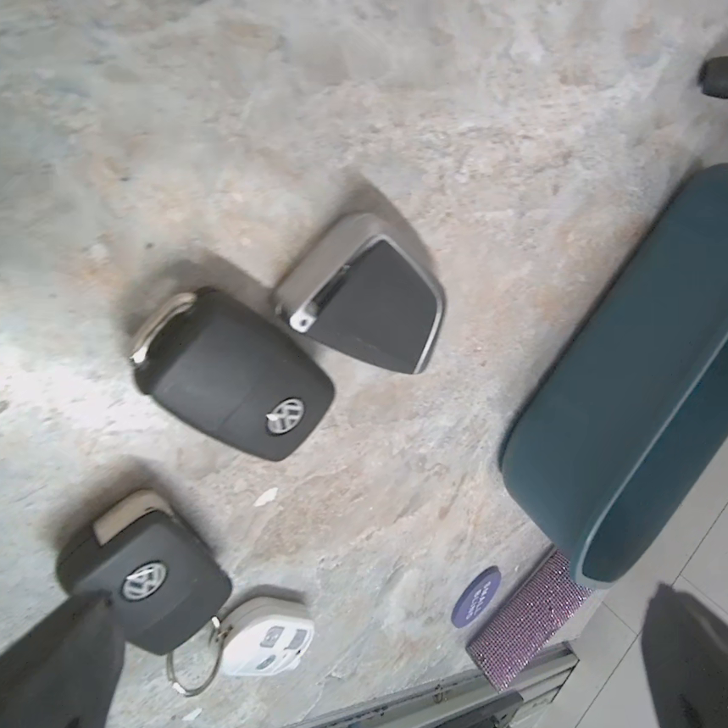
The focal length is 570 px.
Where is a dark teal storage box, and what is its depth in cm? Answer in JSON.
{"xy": [653, 382], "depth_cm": 27.7}
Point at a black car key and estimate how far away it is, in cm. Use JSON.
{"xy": [218, 364], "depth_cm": 14.9}
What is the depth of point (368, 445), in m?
0.24
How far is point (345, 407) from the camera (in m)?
0.22
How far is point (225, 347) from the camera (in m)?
0.15
